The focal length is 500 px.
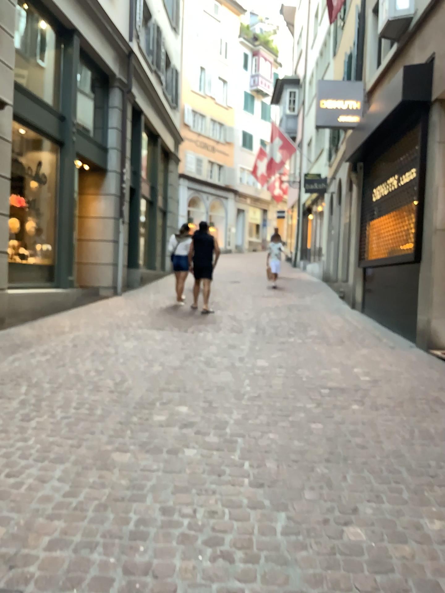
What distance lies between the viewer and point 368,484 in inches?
103

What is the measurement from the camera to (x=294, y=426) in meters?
3.43

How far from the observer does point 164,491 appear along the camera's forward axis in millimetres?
2508

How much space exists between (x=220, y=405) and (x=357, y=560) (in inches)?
75.4

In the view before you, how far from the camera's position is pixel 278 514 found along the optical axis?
7.61 feet

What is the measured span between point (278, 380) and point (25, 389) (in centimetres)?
215

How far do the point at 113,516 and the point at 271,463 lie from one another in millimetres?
967

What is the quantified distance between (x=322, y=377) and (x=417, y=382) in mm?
842

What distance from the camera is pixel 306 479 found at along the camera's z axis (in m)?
2.66

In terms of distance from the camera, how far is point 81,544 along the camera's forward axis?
207 cm

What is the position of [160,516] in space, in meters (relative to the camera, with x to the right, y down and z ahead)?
(-0.28, 1.03, 2.28)

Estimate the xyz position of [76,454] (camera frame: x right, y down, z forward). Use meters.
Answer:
(-0.85, 0.96, 2.92)

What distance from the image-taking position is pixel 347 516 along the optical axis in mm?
2311

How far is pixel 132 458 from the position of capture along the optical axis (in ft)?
9.41

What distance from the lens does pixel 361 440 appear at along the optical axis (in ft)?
10.5

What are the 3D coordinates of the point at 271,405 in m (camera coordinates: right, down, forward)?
(0.38, 0.89, 3.85)
